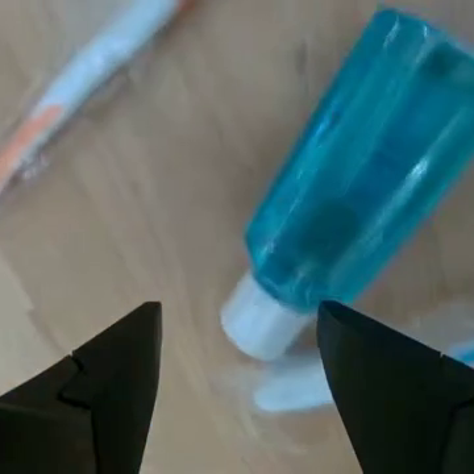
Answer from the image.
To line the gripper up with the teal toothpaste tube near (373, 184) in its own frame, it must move 33 mm up.
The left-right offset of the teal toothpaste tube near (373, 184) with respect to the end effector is 32 mm to the right.
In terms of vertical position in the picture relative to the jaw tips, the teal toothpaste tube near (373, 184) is further up.
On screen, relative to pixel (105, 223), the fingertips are lower.
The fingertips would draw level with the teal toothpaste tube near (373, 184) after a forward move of 5 mm.
